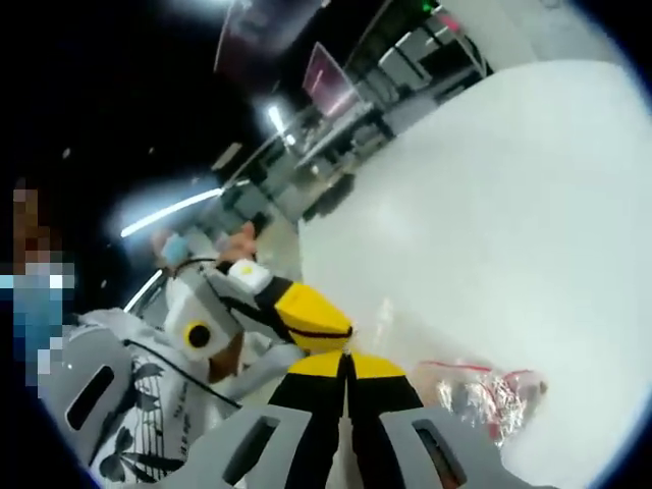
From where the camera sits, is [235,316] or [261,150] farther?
[261,150]

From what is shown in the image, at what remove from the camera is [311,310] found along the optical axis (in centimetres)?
12.5

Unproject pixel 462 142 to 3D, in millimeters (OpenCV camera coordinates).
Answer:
(193, -176, 270)

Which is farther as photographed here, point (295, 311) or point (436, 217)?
point (436, 217)

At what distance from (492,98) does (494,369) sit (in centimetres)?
57.0

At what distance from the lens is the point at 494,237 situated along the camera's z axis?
130mm

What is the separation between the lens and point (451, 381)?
3.46 inches

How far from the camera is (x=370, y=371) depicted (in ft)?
0.28

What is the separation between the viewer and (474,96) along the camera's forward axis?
41.9 centimetres

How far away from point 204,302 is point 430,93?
2.29 m

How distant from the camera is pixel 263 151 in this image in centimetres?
367.8

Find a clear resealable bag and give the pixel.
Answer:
(479, 392)

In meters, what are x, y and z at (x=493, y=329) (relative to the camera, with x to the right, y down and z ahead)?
(0.084, 0.042, 0.091)

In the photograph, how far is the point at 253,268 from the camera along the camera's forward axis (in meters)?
0.15

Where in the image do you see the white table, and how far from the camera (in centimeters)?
(509, 204), 13.5 centimeters

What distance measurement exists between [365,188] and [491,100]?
39.6cm

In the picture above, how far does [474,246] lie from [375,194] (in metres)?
0.24

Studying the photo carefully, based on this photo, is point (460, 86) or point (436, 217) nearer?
point (436, 217)

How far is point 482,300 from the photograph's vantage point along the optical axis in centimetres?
10.8
